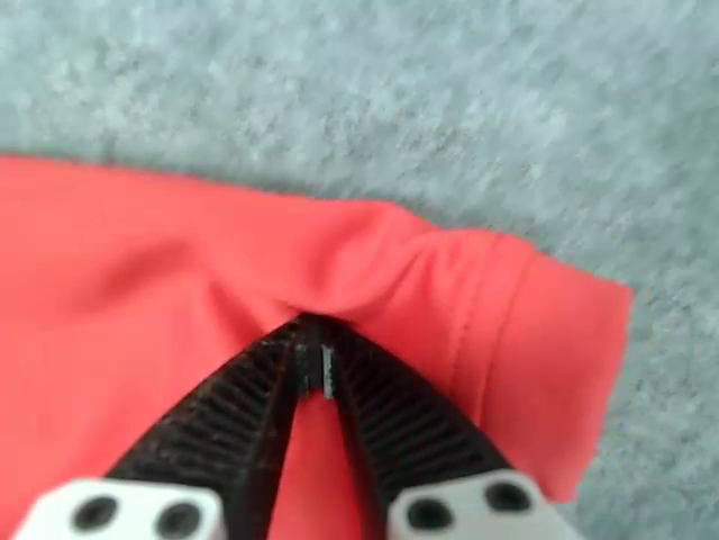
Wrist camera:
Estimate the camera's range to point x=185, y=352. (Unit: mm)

About 119 mm.

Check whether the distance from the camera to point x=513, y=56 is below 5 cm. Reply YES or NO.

NO.

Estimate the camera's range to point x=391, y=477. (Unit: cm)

About 8.2 cm.

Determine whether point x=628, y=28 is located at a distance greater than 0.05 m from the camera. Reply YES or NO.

YES.

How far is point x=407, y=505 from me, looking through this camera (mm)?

About 74 mm.

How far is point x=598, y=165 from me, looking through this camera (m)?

About 0.116 m.

